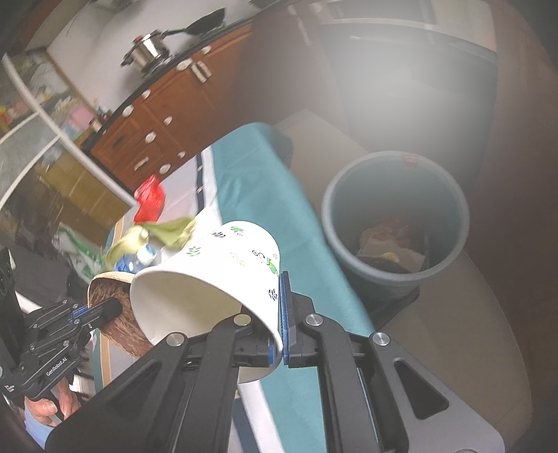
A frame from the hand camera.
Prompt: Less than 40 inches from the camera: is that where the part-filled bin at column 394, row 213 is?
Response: Yes

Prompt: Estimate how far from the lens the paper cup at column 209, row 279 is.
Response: 2.9 inches

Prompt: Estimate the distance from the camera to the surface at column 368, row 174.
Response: 14.2 inches

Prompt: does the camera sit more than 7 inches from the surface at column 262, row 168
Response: Yes

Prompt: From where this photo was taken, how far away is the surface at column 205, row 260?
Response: 3.4 inches

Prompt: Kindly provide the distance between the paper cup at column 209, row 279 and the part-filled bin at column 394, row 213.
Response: 18.5 inches

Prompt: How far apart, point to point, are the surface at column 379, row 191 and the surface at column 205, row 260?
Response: 15.8 inches

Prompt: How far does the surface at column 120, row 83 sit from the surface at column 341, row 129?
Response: 63.6 inches

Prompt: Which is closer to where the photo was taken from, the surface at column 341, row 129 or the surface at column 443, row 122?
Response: The surface at column 443, row 122

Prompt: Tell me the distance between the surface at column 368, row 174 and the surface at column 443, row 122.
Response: 9.4 inches

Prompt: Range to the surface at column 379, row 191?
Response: 15.6 inches

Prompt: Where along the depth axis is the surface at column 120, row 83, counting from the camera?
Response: 40.6 inches

